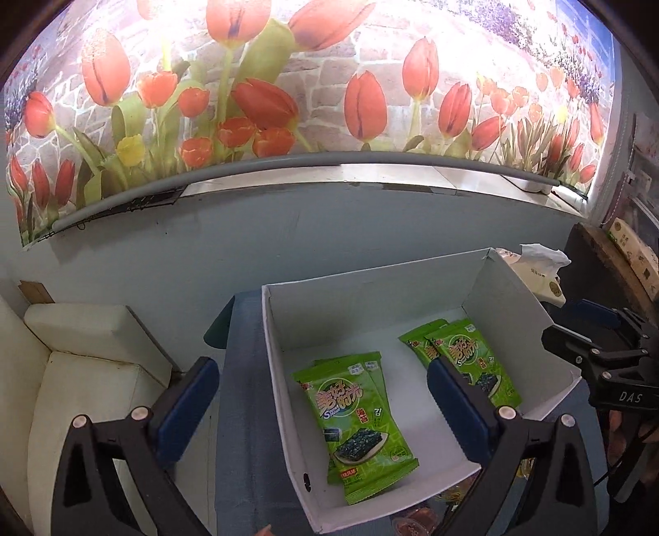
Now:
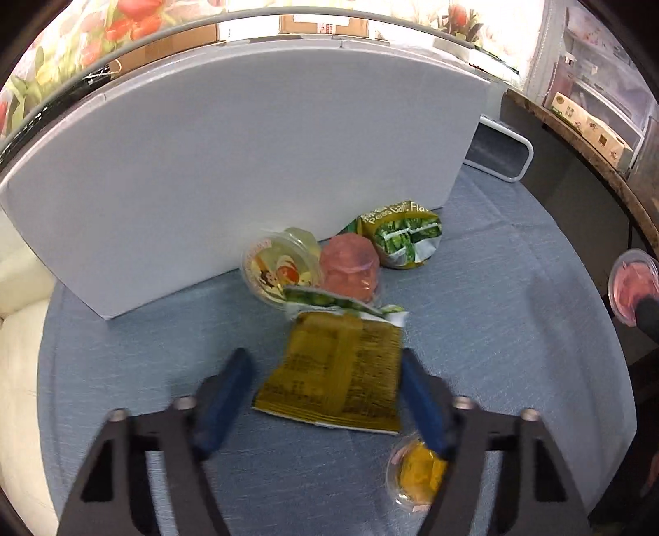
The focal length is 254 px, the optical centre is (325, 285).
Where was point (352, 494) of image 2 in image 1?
out of view
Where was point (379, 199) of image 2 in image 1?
hidden
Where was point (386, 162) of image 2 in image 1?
hidden
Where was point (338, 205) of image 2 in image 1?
hidden
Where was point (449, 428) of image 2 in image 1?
on the gripper
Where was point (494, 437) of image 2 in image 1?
on the gripper
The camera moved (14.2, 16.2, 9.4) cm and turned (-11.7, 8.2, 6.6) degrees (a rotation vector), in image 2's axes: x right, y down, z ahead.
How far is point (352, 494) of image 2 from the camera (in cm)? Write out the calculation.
Same point in image 1: out of view, so can't triangulate
Depth by eye ≈ 8.9 cm
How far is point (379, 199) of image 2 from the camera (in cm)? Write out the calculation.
Same point in image 1: hidden, so can't triangulate
Depth by eye ≈ 15.7 cm
